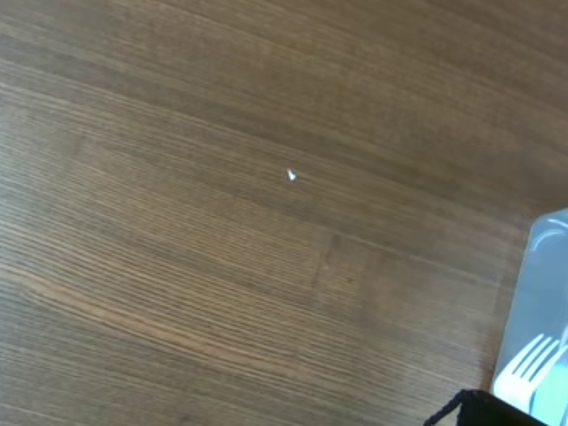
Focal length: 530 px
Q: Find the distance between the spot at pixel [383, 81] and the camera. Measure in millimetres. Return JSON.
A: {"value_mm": 374}
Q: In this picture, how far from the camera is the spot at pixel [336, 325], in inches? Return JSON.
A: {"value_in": 13.0}
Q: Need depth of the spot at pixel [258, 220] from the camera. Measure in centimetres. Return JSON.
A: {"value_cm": 32.6}
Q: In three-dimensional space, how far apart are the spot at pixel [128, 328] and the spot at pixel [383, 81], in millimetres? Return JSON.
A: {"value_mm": 235}
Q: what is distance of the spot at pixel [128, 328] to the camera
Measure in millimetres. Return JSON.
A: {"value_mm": 289}
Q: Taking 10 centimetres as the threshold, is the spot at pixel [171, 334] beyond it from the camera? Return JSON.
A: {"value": true}
